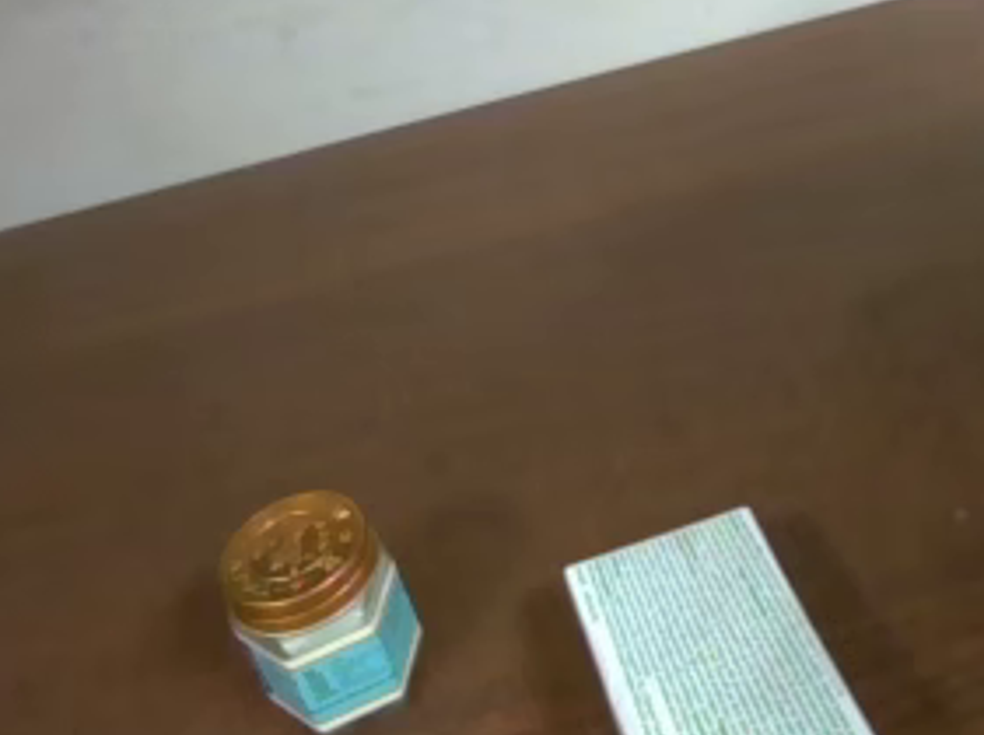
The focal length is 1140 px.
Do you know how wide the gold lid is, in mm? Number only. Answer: 38
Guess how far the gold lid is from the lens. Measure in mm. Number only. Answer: 283
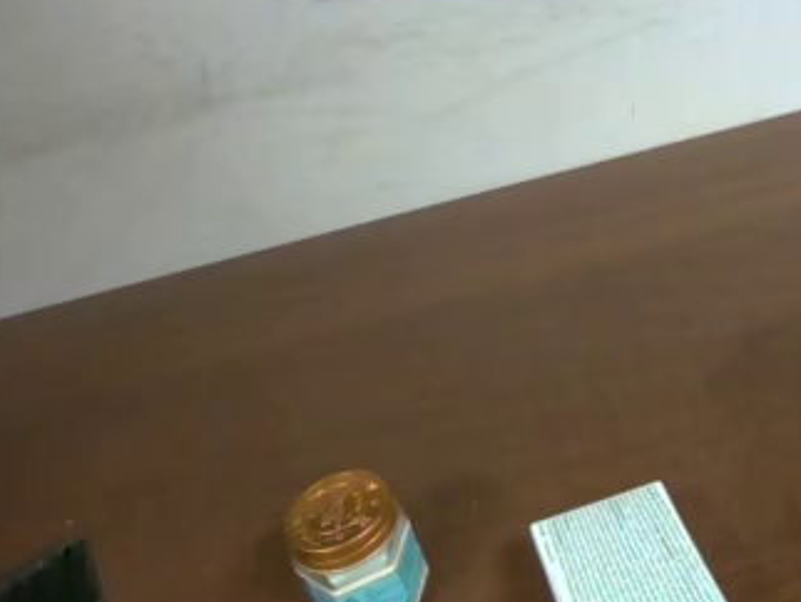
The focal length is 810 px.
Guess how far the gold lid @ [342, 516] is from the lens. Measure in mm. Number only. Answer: 283
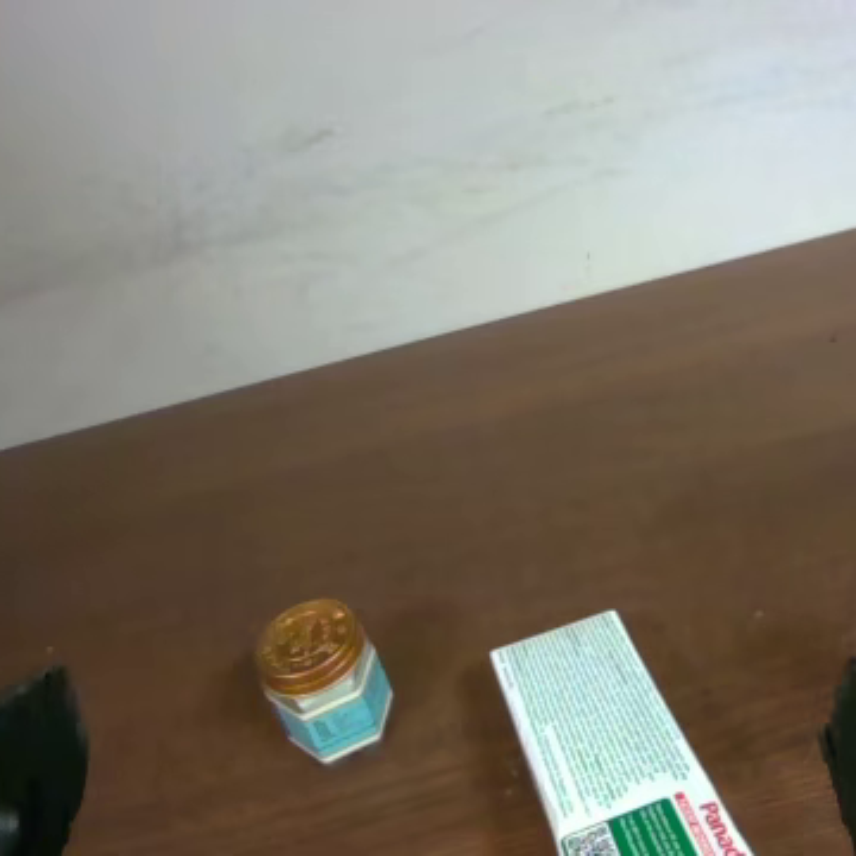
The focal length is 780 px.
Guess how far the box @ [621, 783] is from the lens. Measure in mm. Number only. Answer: 229
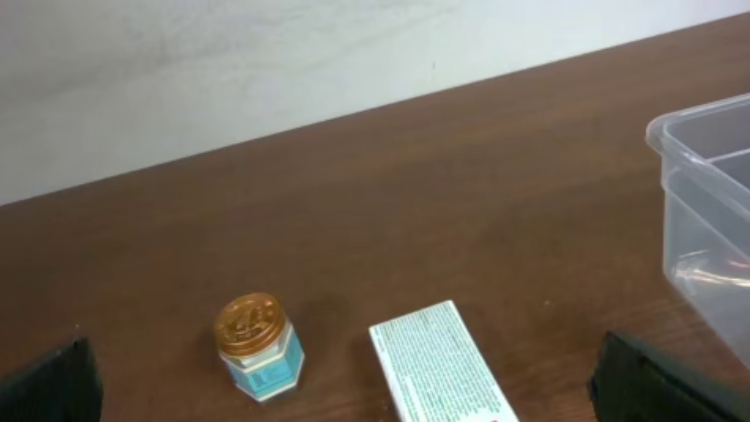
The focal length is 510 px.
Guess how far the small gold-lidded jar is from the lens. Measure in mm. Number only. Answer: 281
